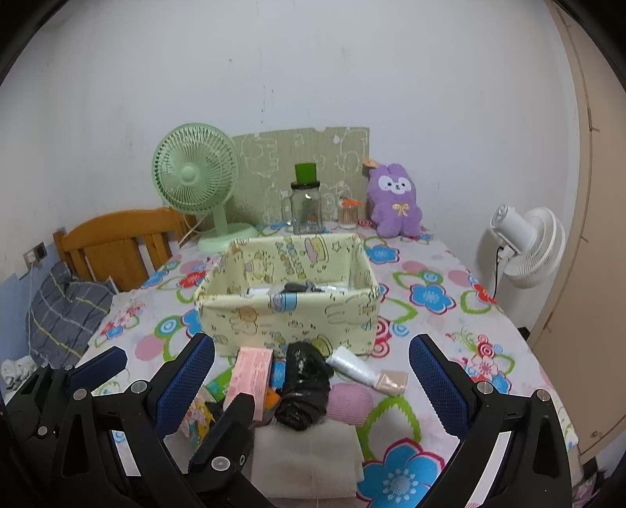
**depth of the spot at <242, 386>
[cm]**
About 20.9 cm.

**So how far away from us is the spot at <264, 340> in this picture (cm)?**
Estimated at 25.6 cm.

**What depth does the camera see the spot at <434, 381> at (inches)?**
I'd estimate 3.2 in.

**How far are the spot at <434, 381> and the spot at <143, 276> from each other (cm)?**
It comes to 102.9 cm.

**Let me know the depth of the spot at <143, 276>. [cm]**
Around 80.5 cm.

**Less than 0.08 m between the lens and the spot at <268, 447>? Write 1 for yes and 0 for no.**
0

